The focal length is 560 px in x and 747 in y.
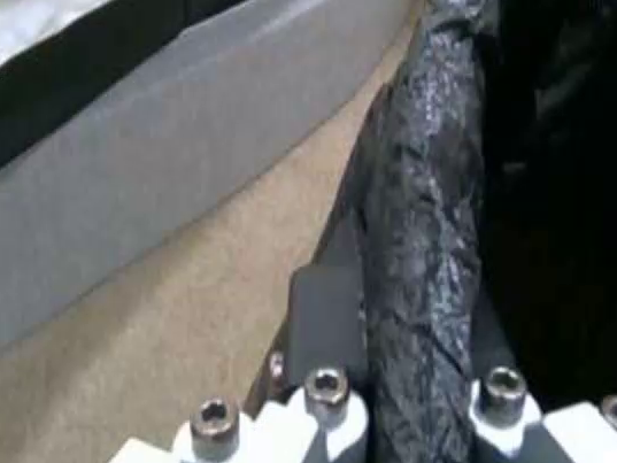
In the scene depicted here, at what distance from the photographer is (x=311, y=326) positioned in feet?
0.338

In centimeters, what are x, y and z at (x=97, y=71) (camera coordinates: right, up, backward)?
(-19.0, 10.8, -51.6)

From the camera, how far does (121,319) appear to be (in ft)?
2.052

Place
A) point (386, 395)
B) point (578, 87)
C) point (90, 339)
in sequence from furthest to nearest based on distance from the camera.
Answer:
point (90, 339)
point (578, 87)
point (386, 395)

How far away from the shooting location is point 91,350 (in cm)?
59.8

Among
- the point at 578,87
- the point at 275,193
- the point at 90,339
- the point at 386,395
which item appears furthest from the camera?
the point at 275,193

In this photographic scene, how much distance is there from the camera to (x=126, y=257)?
0.658 m

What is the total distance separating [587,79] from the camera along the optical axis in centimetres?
17.4

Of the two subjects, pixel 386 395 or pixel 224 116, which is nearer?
pixel 386 395

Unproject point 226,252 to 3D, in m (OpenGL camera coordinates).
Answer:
(-0.100, -0.020, -0.703)

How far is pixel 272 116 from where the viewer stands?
2.467 feet

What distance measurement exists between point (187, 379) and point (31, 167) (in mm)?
219

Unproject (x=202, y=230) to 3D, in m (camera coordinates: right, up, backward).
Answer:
(-0.132, 0.001, -0.716)

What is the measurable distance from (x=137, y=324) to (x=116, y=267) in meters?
0.061

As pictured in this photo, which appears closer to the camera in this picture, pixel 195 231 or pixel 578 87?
pixel 578 87

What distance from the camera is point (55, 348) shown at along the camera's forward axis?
593 mm

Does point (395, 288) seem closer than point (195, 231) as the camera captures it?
Yes

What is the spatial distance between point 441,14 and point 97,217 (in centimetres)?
52.5

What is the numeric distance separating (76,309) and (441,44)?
1.907ft

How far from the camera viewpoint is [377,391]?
94 millimetres

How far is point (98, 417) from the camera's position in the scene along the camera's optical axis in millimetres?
558

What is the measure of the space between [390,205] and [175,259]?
0.602m
